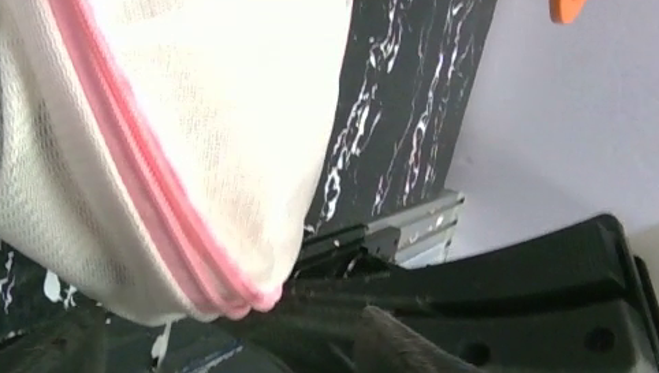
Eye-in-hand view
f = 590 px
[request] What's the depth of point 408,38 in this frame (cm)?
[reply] Point 408,38 sits about 50 cm away.
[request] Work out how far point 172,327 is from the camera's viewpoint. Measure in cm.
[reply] The camera is 34 cm from point 172,327.
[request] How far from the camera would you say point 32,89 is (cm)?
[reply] About 12 cm from the camera.
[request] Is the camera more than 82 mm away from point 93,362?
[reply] Yep
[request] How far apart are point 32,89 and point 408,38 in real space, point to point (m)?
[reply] That's roughly 0.42 m.
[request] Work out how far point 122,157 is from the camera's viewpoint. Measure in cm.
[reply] 13 cm from the camera.
